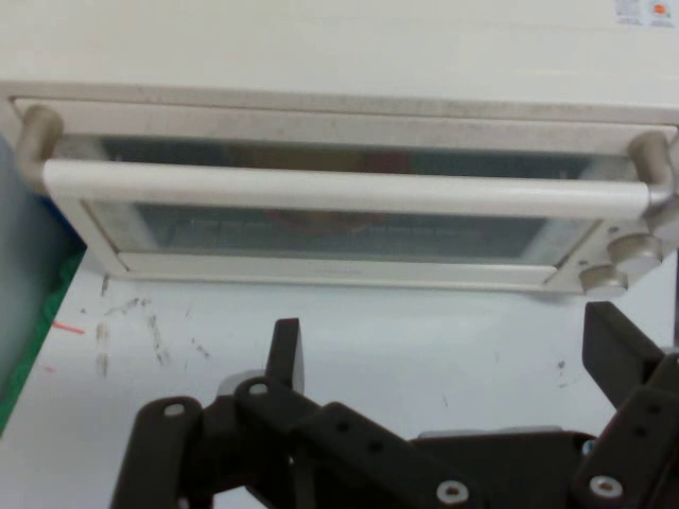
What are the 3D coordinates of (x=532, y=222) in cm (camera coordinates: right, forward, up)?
(14.8, 49.7, 2.4)

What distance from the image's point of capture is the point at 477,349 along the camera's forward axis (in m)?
0.606

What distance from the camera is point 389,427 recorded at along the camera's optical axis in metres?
0.570

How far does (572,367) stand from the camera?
60.1 cm

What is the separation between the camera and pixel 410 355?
23.62 inches

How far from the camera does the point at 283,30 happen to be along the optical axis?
0.367m

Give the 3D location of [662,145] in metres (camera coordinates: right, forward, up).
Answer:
(0.186, 0.373, 0.062)

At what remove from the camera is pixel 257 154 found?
1.320 ft

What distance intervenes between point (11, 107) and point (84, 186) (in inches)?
2.58

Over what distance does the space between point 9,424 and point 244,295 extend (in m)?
0.231

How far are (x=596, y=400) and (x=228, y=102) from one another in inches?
17.02

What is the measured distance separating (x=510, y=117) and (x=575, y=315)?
323mm

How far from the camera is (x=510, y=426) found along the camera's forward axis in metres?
0.575

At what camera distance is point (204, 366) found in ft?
1.934

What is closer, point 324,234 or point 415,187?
point 415,187

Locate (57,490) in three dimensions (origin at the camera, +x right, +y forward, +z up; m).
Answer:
(-0.235, 0.539, -0.198)

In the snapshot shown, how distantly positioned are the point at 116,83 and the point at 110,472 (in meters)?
0.348

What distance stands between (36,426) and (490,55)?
47.9cm

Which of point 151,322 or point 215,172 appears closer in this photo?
point 215,172

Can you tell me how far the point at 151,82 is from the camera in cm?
35.0
